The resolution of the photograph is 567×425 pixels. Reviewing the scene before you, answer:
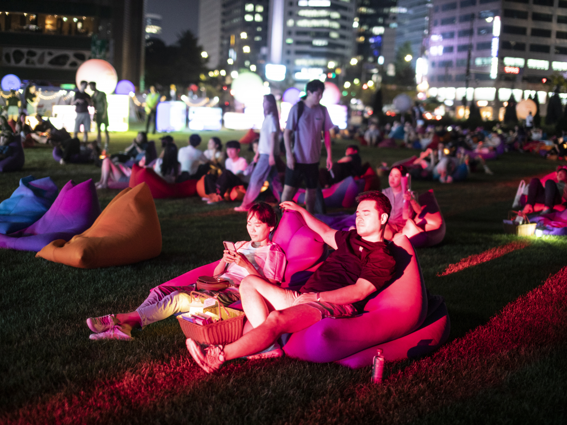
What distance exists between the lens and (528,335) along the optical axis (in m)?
4.29

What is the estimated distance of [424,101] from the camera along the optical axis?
6002 centimetres

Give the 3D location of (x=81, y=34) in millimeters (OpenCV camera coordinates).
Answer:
(-12996, -11487, 35520)

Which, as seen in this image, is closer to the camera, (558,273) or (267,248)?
(267,248)

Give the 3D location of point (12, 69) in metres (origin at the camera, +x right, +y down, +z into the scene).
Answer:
(-16.54, -8.77, 33.66)

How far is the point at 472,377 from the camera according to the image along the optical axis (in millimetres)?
3534

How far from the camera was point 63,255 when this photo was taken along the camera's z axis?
17.3ft

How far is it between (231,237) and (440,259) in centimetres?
263

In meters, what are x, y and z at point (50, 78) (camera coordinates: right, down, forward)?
(-14.37, -8.23, 33.97)

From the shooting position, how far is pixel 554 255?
271 inches

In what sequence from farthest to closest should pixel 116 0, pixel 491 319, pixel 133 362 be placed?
pixel 116 0
pixel 491 319
pixel 133 362

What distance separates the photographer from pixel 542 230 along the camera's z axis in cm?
821

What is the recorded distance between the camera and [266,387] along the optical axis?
3220mm

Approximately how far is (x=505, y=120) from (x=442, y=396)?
3468 centimetres

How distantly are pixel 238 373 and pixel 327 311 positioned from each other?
0.67 m

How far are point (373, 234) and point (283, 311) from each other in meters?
0.76

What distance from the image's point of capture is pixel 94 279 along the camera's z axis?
16.7 feet

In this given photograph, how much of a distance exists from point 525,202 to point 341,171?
11.0 ft

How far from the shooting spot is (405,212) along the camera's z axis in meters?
6.95

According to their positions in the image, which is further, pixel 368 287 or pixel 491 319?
pixel 491 319

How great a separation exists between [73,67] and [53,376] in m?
34.9

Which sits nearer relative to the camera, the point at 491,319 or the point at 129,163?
the point at 491,319

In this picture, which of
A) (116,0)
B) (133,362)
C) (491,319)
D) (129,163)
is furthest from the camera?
(116,0)
